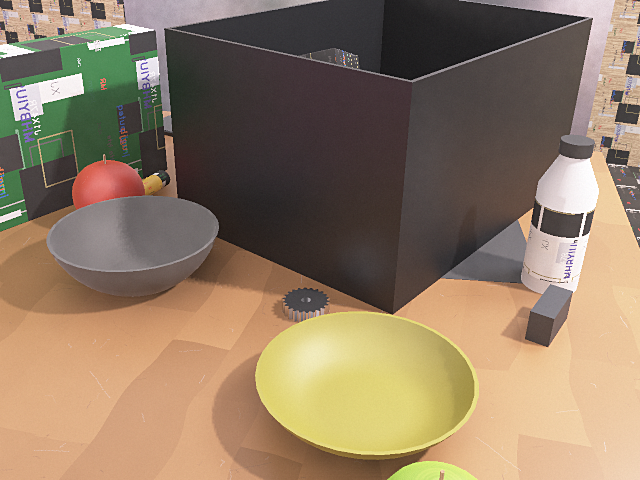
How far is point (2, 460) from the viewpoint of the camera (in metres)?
0.481

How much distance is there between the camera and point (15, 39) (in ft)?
15.152

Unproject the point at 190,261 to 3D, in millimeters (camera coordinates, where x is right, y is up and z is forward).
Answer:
(-119, -20, 638)

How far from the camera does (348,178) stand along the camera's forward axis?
2.056ft

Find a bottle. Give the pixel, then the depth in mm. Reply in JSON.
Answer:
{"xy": [561, 218], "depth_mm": 649}

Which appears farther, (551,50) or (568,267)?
(551,50)

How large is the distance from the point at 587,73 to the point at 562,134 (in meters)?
0.420

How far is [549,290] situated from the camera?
639 mm

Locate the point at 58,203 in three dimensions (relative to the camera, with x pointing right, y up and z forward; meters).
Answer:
(-0.312, 0.044, 0.830)

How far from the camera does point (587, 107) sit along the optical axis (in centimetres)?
124.9

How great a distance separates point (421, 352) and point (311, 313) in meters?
0.114

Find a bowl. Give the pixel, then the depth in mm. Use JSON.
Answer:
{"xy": [133, 243], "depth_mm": 739}

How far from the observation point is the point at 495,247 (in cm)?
77.4

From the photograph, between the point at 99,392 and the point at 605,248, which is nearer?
the point at 99,392

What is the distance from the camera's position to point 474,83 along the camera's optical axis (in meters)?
0.635

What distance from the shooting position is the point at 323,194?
0.653 metres

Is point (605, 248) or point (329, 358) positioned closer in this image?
point (329, 358)

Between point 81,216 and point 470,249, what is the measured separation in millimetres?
411

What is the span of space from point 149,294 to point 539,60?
1.541ft
